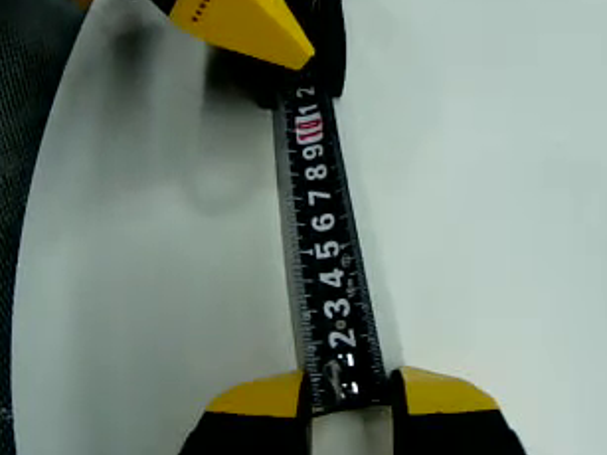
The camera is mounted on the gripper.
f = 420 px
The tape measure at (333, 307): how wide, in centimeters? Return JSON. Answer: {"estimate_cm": 2.4}
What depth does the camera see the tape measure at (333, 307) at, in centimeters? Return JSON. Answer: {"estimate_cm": 12.2}
